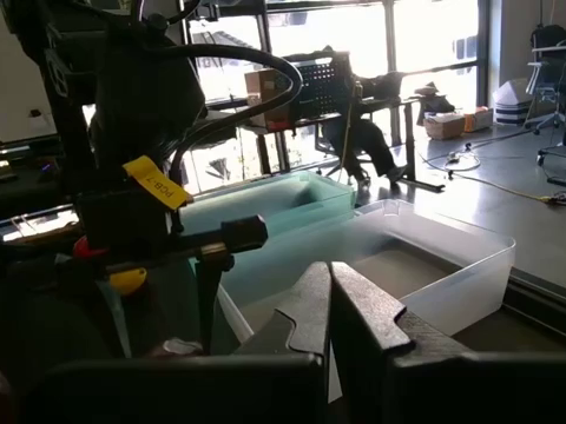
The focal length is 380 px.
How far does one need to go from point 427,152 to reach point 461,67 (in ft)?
4.96

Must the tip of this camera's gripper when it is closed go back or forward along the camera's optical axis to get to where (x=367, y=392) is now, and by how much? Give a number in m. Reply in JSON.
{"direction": "back", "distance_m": 0.041}

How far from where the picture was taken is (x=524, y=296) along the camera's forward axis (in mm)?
341

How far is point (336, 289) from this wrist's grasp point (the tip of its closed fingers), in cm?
2.3

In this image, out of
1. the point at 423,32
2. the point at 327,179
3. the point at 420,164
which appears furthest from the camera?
the point at 423,32

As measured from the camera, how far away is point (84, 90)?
287 millimetres

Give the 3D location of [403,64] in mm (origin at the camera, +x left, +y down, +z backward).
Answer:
(-1486, -1815, -4628)

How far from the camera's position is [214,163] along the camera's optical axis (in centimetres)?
365.6

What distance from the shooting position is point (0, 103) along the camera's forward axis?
2627 mm

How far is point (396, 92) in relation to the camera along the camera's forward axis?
3.22 metres

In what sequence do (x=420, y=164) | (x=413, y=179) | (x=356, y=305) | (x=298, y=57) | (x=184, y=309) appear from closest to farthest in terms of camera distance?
(x=356, y=305) → (x=184, y=309) → (x=298, y=57) → (x=413, y=179) → (x=420, y=164)

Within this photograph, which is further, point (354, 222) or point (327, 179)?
point (327, 179)

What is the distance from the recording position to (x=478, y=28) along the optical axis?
490.9cm

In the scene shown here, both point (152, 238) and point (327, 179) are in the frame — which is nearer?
point (152, 238)

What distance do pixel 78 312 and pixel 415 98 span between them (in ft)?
10.73

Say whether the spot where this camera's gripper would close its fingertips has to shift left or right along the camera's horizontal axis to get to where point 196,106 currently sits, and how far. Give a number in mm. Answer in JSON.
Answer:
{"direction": "left", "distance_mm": 70}

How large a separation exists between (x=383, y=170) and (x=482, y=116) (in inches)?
97.77

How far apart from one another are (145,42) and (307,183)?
0.47m

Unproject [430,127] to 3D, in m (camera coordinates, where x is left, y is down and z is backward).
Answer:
(-1.900, -1.080, -4.827)

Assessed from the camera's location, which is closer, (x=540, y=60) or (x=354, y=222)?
(x=354, y=222)

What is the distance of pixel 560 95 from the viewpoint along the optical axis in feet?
13.28

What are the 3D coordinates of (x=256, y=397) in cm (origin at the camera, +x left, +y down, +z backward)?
(0.2, 1.7, -3.5)

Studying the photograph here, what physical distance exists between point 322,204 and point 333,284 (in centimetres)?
42.5

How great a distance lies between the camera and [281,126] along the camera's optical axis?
102.41 inches

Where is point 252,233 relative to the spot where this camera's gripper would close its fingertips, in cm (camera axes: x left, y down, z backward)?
(3.8, -0.2, -18.6)

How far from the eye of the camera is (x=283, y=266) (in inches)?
17.36

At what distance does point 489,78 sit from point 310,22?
2689 millimetres
